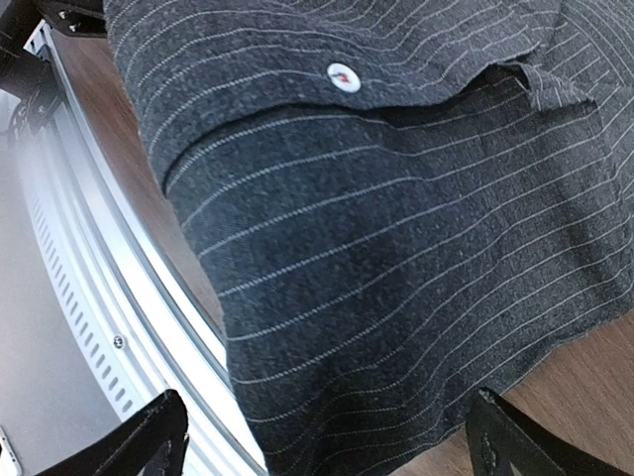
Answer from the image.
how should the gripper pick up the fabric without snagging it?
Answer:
pinch a fold gently and lift slowly
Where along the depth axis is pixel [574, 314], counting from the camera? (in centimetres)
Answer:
Its depth is about 14.0 centimetres.
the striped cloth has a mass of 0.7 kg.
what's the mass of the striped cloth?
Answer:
0.7 kg
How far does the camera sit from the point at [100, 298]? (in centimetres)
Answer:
Maybe 23.0 centimetres.
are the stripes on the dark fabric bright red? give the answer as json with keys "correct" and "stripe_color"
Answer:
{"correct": false, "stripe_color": "white"}
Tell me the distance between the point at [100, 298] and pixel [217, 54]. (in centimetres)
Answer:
Best guess: 23.4 centimetres.
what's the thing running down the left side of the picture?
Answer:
it's a long silvery metal strip or frame with a row of small holes along it.
